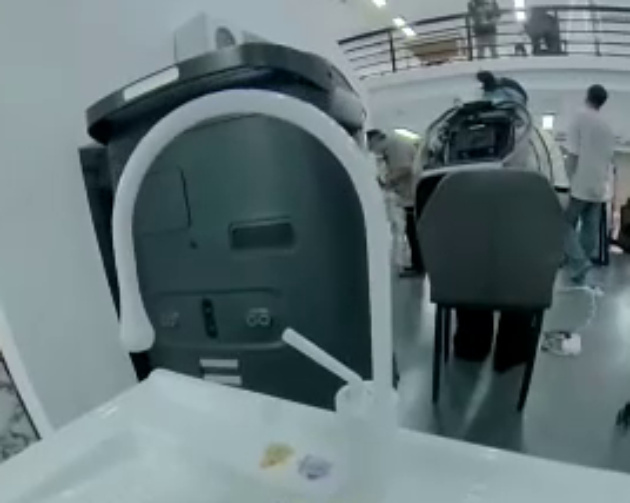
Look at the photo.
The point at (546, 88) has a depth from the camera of 4.78 metres.
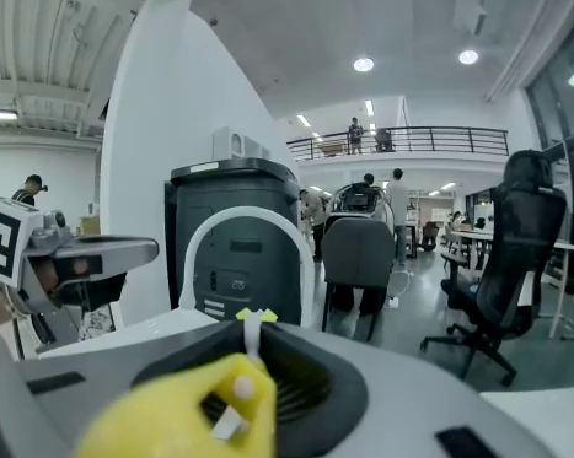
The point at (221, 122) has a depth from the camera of 1.86 metres.
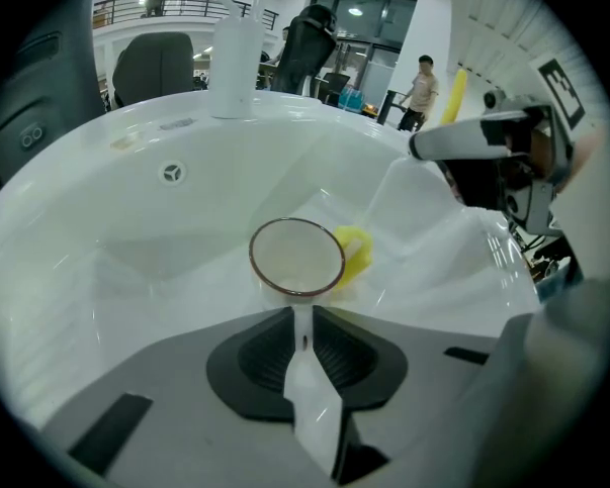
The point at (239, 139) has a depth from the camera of 0.15 metres.
